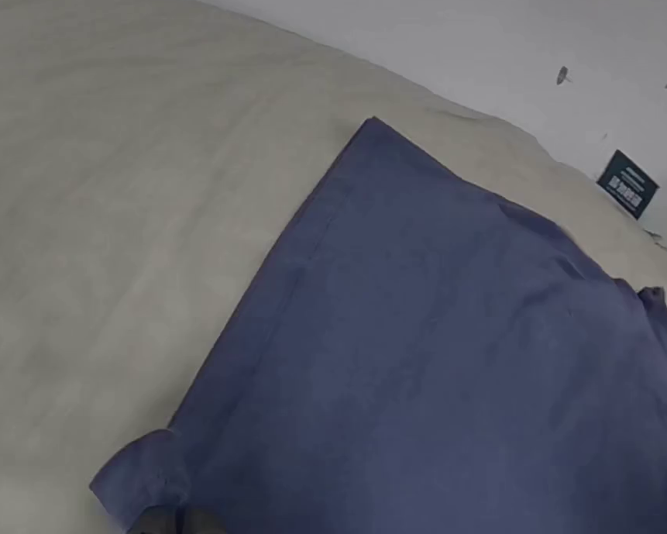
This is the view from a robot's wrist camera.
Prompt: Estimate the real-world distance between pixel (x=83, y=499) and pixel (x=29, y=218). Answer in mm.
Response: approx. 163 millimeters

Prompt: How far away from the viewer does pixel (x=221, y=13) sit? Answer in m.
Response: approx. 0.754 meters

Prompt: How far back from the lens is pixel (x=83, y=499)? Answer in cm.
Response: approx. 12.6 centimeters

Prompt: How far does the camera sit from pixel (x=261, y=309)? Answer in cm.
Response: approx. 21.6 centimeters

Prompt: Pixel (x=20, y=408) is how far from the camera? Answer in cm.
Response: approx. 13.6 centimeters

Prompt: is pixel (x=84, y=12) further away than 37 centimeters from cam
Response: yes

